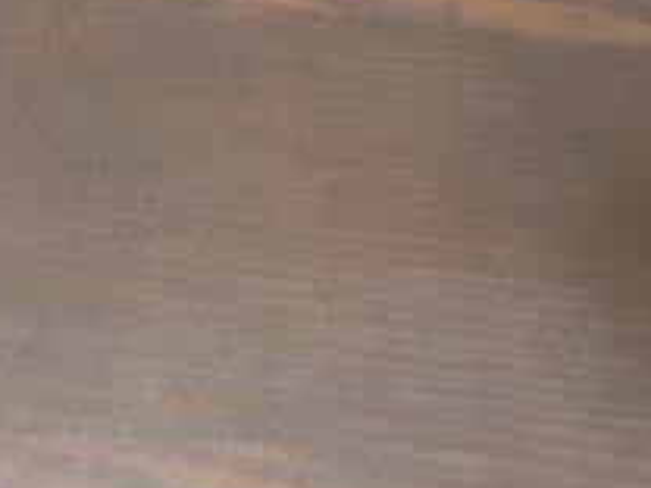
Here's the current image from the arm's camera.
the spot at (405, 132) distance from lens (cm) = 35
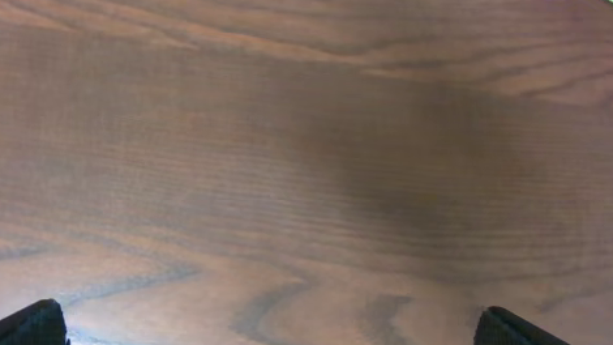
the spot at (260, 207) distance from lens (cm) = 32
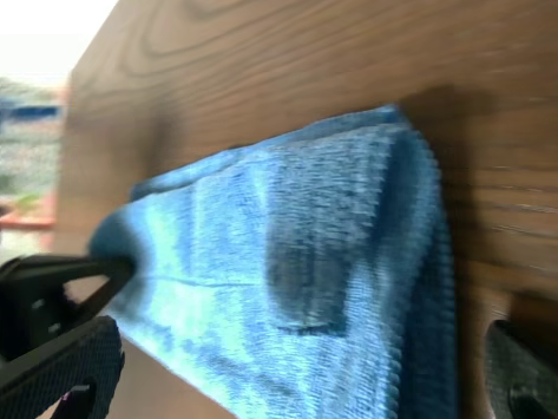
the spot at (445, 393) distance from lens (cm) = 10
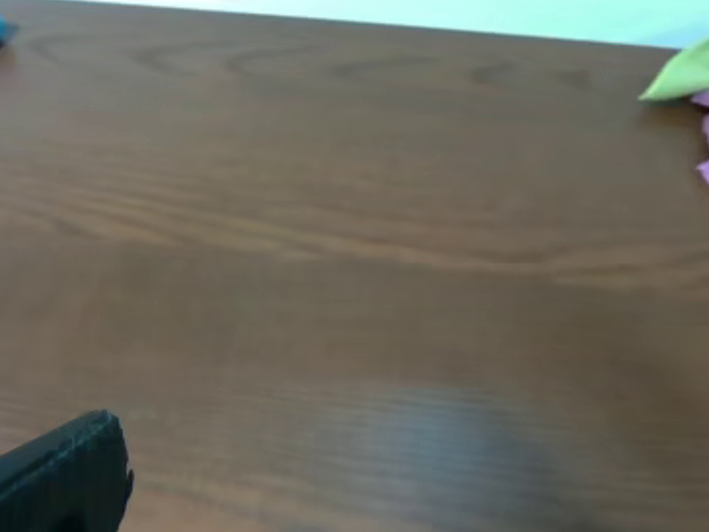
the spot at (104, 141) distance from lens (cm) = 54
